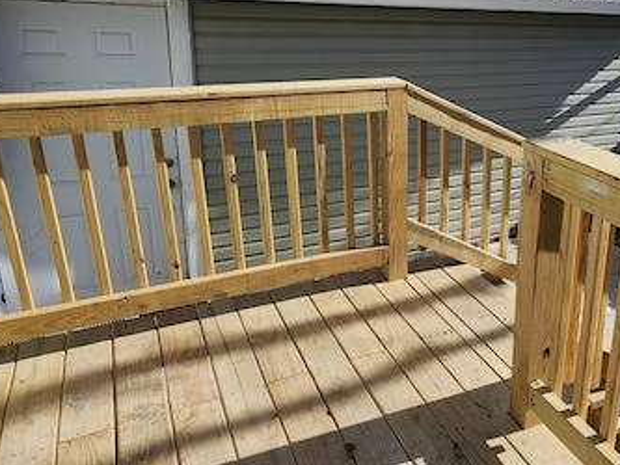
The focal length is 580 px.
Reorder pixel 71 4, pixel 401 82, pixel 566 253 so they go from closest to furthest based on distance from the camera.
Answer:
pixel 566 253
pixel 401 82
pixel 71 4

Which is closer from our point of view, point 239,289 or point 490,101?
point 239,289

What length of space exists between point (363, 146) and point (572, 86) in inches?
89.3

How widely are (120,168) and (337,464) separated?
133 centimetres

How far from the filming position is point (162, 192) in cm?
238

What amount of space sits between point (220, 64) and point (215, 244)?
1343mm

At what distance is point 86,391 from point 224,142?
1.05 meters

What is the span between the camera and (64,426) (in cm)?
204

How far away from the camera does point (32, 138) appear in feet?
6.93

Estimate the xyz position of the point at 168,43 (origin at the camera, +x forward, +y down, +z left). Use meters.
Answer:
(3.78, -1.24, 0.91)

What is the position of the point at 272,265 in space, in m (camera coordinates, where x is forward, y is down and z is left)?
(2.68, 0.14, 0.16)

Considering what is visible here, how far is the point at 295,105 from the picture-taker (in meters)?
2.42

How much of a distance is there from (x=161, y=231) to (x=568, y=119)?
12.8 ft

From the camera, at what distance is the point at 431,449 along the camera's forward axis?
6.15 ft

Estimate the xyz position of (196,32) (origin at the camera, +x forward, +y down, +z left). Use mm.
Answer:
(3833, -1332, 745)

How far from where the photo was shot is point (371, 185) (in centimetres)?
275

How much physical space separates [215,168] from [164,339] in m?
1.91

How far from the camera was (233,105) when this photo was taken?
2325 millimetres

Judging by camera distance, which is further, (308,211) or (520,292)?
(308,211)

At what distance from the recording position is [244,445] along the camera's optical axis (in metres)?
1.93

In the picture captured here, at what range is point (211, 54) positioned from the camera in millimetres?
3922

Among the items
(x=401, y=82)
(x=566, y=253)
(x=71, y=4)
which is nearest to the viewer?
(x=566, y=253)

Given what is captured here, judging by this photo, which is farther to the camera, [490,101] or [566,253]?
[490,101]
